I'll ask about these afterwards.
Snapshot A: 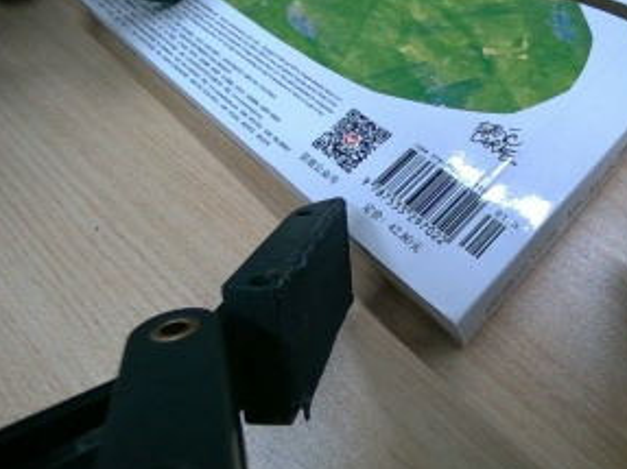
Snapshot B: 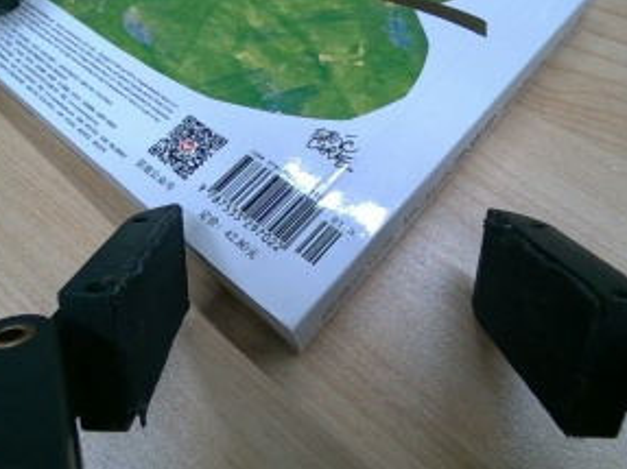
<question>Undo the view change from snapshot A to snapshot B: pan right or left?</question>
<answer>left</answer>
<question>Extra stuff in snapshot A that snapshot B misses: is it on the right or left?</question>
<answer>left</answer>
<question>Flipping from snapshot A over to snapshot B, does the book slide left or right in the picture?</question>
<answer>left</answer>
